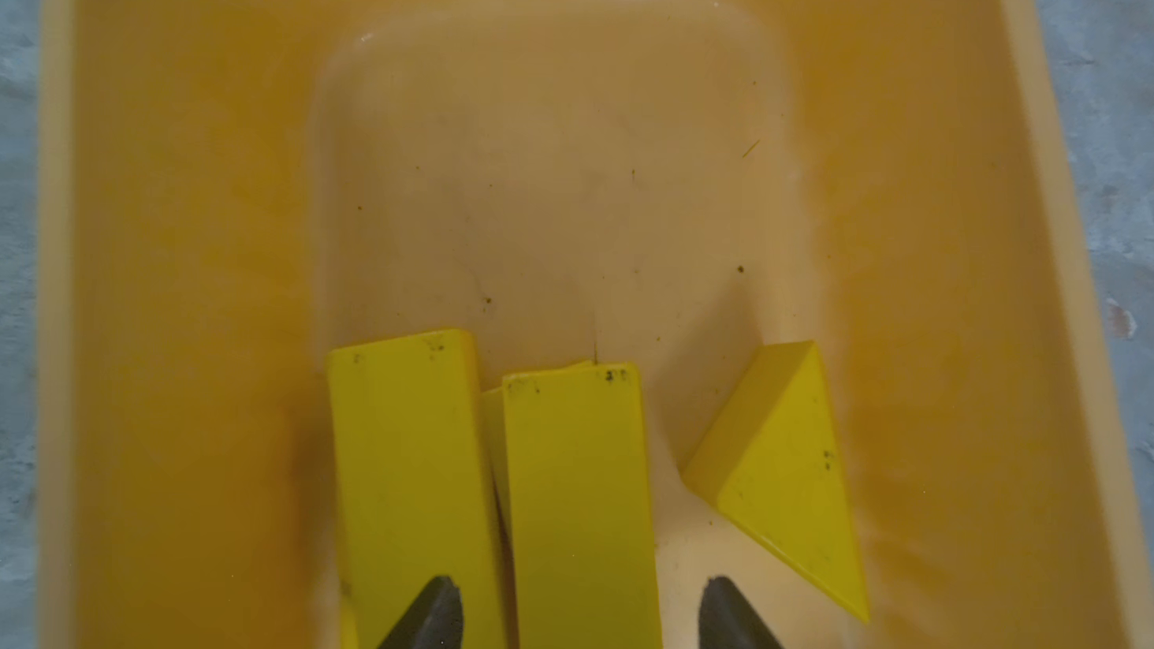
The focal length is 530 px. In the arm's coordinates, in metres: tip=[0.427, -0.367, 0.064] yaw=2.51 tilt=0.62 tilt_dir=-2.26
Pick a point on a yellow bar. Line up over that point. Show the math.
Yellow bar: pixel (577, 494)
Where the gripper would land: (582, 585)
Error right in the picture ~ -0.001 m
Error up in the picture ~ 0.015 m
Picture right, in the arm's axes = (cos(yaw), sin(yaw)) = (cos(2.51), sin(2.51)) = (-0.807, 0.590)
Picture up, in the arm's axes = (-sin(yaw), cos(yaw)) = (-0.590, -0.807)
Move = error right * picture right + error up * picture up = -0.001 * (-0.807, 0.590) + 0.015 * (-0.590, -0.807) = (-0.008, -0.013) m
New position = tip + move = (0.427, -0.367) + (-0.008, -0.013) = (0.419, -0.380) m
Length of the move = sqrt((-0.008)**2 + (-0.013)**2) = 0.015 m
Lined up before moving (within 0.02 m)? 0.015 < 0.02, so yes
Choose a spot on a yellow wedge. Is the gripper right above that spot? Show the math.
Yellow wedge: pixel (779, 487)
Where the gripper would land: (582, 585)
Error right in the picture ~ 0.042 m
Error up in the picture ~ 0.013 m
Picture right, in the arm's axes = (cos(yaw), sin(yaw)) = (cos(2.51), sin(2.51)) = (-0.807, 0.590)
Picture up, in the arm's axes = (-sin(yaw), cos(yaw)) = (-0.590, -0.807)
Move = error right * picture right + error up * picture up = 0.042 * (-0.807, 0.590) + 0.013 * (-0.590, -0.807) = (-0.042, 0.014) m
New position = tip + move = (0.427, -0.367) + (-0.042, 0.014) = (0.385, -0.353) m
Length of the move = sqrt((-0.042)**2 + 0.014**2) = 0.044 m
Lined up (within 0.02 m)? 0.044 >= 0.02, so no
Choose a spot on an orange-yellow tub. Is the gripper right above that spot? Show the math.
Orange-yellow tub: pixel (94, 210)
Where the gripper would land: (582, 585)
Error right in the picture ~ -0.080 m
Error up in the picture ~ 0.060 m
Picture right, in the arm's axes = (cos(yaw), sin(yaw)) = (cos(2.51), sin(2.51)) = (-0.807, 0.590)
Picture up, in the arm's axes = (-sin(yaw), cos(yaw)) = (-0.590, -0.807)
Move = error right * picture right + error up * picture up = -0.080 * (-0.807, 0.590) + 0.060 * (-0.590, -0.807) = (0.029, -0.096) m
New position = tip + move = (0.427, -0.367) + (0.029, -0.096) = (0.456, -0.463) m
Length of the move = sqrt(0.029**2 + (-0.096)**2) = 0.100 m
Lined up (within 0.02 m)? 0.100 >= 0.02, so no
